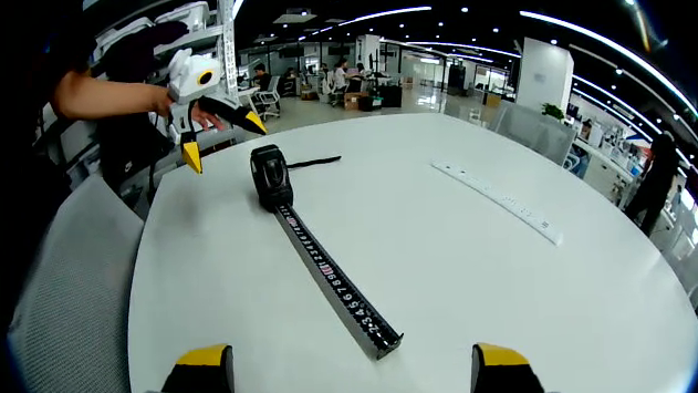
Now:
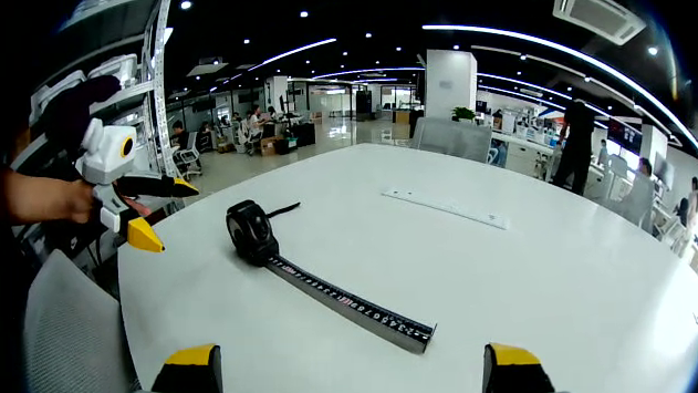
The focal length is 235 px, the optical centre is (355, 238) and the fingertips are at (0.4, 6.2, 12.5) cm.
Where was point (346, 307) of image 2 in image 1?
[323, 276]
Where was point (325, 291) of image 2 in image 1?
[312, 253]
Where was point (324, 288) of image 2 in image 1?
[313, 249]
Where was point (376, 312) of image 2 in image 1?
[349, 293]
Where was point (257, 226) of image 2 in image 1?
[271, 171]
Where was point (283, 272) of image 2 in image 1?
[286, 223]
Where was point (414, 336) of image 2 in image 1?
[375, 337]
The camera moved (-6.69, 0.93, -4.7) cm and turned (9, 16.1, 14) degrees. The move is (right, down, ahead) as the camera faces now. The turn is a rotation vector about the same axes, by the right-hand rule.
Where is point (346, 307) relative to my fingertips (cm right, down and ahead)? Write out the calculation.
Match in image 1: (323, 276)
Lens distortion: small
Without the rotation = (323, 276) rotated by (-9, -16.1, -14) degrees = (265, 336)
Shift in x = 265 − 346 = -81 px
Pixels from centre = 265 − 355 = -90 px
Depth = (focal length × move right − pixels from centre × move ahead) / shift = (235 × (-6.69) − (-90) × (-4.7)) / (-81) = (-1572.15 − 423) / (-81) = -1995.15 / (-81) = 24.6 cm
Right of the camera ≈ -0.9 cm
Down from the camera ≈ 7.4 cm
Offset = (right, down, depth) − fingertips = (-0.9, 7.4, 24.6) − (0.4, 6.2, 12.5) = (-1.3, 1.2, 12.1) cm
Between the fingers? no
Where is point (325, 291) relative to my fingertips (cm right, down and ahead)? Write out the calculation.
Match in image 1: (312, 253)
Lens distortion: small
Without the rotation = (312, 253) rotated by (-9, -16.1, -14) degrees = (247, 314)
Shift in x = 247 − 325 = -78 px
Pixels from centre = 247 − 355 = -108 px
Depth = (focal length × move right − pixels from centre × move ahead) / shift = (235 × (-6.69) − (-108) × (-4.7)) / (-78) = (-1572.15 − 507.6) / (-78) = -2079.75 / (-78) = 26.7 cm
Right of the camera ≈ -3.4 cm
Down from the camera ≈ 6.2 cm
Offset = (right, down, depth) − fingertips = (-3.4, 6.2, 26.7) − (0.4, 6.2, 12.5) = (-3.8, 0.0, 14.2) cm
Between the fingers? no
